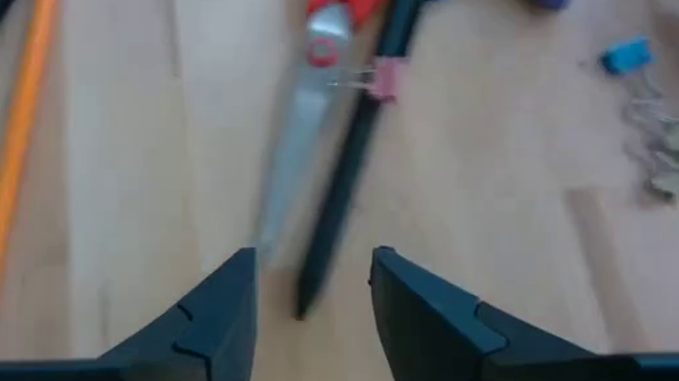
The black pen at [349, 156] appears at a camera distance of 15 cm.
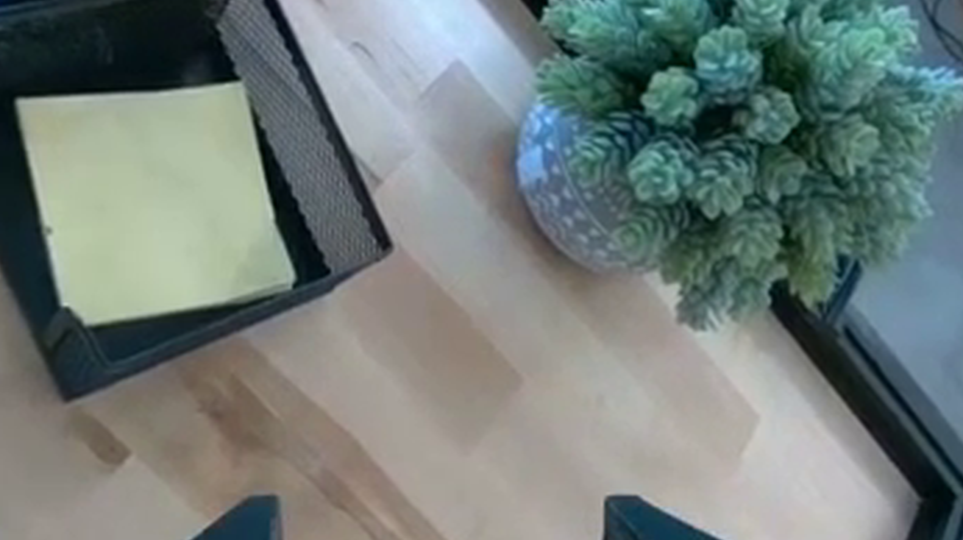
The organizer at [37, 282] appears at a camera distance of 29 cm.
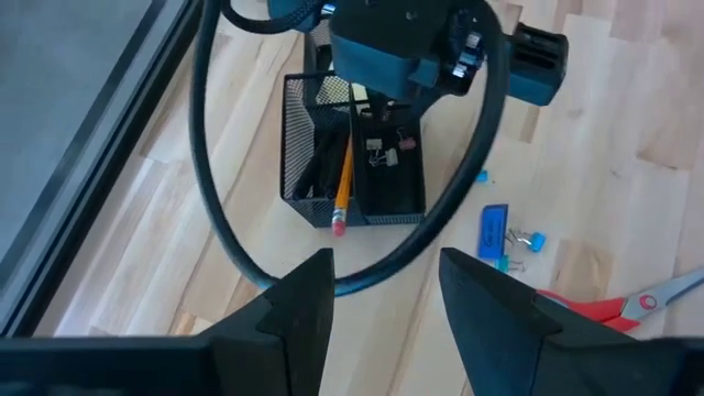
The blue eraser-like block at [492, 232] appears at a camera distance of 31 cm.
